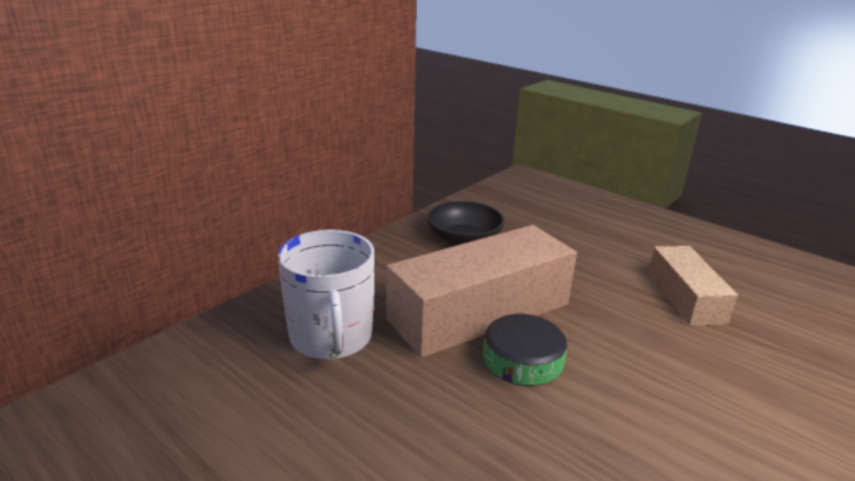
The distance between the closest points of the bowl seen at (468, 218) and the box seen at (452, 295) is 7 cm.
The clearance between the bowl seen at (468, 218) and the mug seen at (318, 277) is 19 cm.
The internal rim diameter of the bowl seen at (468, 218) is 10 cm.
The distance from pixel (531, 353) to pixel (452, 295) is 10 cm.
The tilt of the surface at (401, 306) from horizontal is 90 deg.
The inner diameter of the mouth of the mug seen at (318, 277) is 9 cm.
